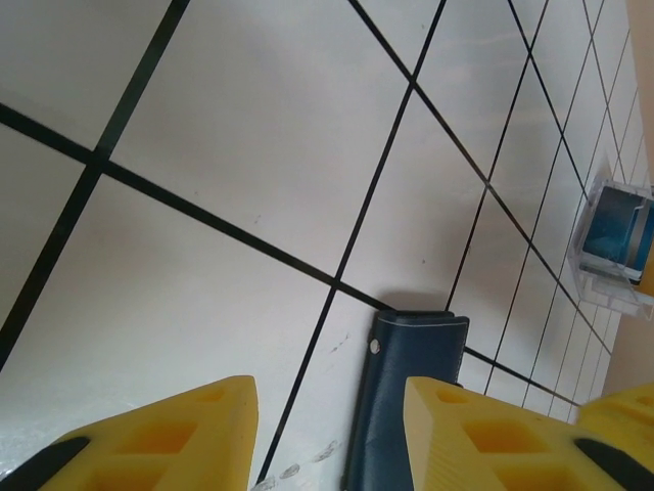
Can you tell how far pixel [494, 157] is from the camera?
(A) 25.6 centimeters
(B) 14.8 centimeters
=> (A)
How distant is the cards at [613, 233] from pixel [208, 185]?
(A) 13.5 centimeters
(B) 77.4 centimeters
(C) 24.2 centimeters
(D) 43.3 centimeters
=> (D)
What distance is the cards at [613, 233] from the camera at?
(A) 40.6 centimeters
(B) 18.5 centimeters
=> (A)
Which object lies further away from the lens, pixel [343, 57] or pixel [454, 360]?
(A) pixel [343, 57]
(B) pixel [454, 360]
=> (B)
Judging from the image, how far is pixel [494, 157] from pixel [328, 132]?
(A) 9.0 centimeters
(B) 14.8 centimeters
=> (B)
